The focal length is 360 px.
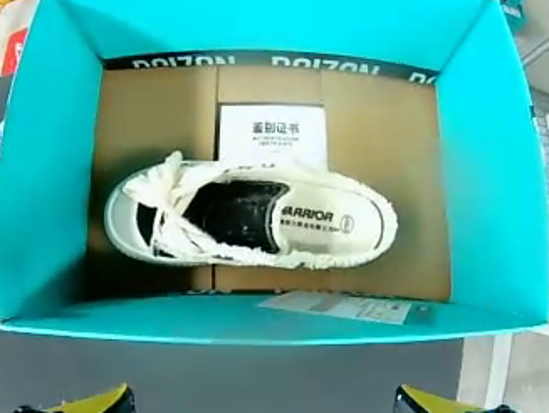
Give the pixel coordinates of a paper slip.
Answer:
(341, 308)

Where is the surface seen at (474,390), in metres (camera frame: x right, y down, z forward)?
(0.761, 0.649, 1.033)

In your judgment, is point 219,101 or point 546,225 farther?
point 219,101

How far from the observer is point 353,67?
37.0 centimetres

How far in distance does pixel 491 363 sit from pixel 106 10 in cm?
146.3

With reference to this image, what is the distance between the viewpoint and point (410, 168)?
0.362 metres

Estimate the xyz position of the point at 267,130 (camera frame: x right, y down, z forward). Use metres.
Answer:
(-0.007, -0.081, 0.367)

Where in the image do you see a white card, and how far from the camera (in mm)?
[269,130], 367 mm

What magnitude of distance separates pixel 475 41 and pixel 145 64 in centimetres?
35.0

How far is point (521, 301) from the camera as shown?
0.751 ft

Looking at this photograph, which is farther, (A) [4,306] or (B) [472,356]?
(B) [472,356]

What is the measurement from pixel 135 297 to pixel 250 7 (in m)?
0.297

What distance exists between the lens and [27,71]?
222mm

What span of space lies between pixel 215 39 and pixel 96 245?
0.247 m

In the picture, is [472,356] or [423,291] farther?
[472,356]

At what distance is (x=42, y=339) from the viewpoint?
32.3 cm

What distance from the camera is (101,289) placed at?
1.084 ft

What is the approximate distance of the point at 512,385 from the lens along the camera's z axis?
101.0 centimetres

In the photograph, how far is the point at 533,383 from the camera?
1.008 metres
